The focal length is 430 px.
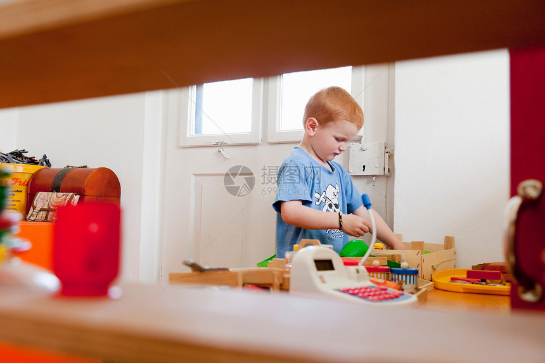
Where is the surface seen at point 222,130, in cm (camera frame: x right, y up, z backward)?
(-21, 21, -182)

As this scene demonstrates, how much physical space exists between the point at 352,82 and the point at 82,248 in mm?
1424

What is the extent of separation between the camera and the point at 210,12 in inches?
9.3

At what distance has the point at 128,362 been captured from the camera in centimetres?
20

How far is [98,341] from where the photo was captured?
8.3 inches

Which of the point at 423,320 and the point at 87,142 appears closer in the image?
the point at 423,320

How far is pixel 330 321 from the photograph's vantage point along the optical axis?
215 millimetres

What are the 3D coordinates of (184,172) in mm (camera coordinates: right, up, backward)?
(-388, 39, -1915)

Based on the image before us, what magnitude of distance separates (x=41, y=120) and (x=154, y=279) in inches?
41.4

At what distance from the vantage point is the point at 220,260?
181 cm

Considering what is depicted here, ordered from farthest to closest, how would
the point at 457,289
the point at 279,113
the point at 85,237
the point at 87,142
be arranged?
1. the point at 87,142
2. the point at 279,113
3. the point at 457,289
4. the point at 85,237

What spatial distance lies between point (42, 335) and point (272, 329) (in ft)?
0.40

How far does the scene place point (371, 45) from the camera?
0.87ft

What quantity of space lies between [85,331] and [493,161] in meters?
1.34

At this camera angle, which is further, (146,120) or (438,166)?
(146,120)

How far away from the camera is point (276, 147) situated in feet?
5.62

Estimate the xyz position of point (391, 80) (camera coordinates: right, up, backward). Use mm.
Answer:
(420, 357, -1522)

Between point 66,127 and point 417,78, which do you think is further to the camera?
point 66,127

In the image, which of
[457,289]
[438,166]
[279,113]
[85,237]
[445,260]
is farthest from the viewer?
[279,113]

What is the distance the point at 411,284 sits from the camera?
0.72 meters

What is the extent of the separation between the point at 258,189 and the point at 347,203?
45 cm

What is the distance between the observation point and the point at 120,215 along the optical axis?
0.35m

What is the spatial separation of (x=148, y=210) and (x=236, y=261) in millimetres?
530
